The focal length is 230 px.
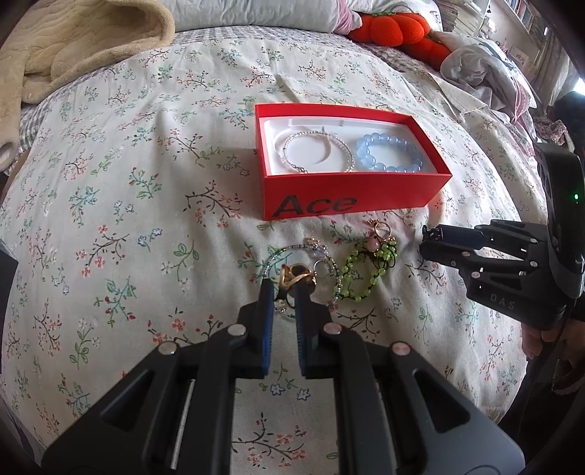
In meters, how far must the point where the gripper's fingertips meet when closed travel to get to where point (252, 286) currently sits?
0.039

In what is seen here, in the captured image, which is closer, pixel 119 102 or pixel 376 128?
pixel 376 128

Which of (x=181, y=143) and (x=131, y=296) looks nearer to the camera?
(x=131, y=296)

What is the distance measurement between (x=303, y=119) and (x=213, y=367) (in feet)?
0.680

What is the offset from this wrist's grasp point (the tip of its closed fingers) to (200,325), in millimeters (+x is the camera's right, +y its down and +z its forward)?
(-59, 33, 13)

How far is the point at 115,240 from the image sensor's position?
155 mm

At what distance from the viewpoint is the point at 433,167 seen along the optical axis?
18.4 centimetres

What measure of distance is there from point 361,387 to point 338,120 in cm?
21.8

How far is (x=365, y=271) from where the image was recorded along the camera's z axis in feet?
0.574

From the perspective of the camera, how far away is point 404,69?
454 mm

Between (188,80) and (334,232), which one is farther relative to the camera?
(188,80)

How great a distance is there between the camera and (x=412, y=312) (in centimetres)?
14.8

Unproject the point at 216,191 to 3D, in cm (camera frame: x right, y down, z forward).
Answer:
(-5.8, -3.4, 18.9)

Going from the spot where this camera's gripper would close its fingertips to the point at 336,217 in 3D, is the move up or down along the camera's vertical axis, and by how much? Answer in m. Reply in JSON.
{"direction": "up", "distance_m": 0.046}

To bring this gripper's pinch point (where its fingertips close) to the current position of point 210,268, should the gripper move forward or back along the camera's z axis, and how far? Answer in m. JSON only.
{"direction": "forward", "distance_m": 0.033}

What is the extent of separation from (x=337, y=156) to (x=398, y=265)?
0.110m

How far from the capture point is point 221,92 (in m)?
0.304

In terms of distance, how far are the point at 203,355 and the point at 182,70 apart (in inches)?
17.16

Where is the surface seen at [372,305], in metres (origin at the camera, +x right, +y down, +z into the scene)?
(0.072, 0.060, 0.163)

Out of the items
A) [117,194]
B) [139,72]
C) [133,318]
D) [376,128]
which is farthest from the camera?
[139,72]

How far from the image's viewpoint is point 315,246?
18.3 centimetres

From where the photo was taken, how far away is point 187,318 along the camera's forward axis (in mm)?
145

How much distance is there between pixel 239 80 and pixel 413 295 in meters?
0.391

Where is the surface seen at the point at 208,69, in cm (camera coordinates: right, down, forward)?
(-13.3, -28.6, 31.0)

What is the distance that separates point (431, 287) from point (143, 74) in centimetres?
53.6

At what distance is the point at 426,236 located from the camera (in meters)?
0.179

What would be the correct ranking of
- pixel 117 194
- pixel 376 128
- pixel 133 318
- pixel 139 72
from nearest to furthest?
pixel 133 318
pixel 117 194
pixel 376 128
pixel 139 72
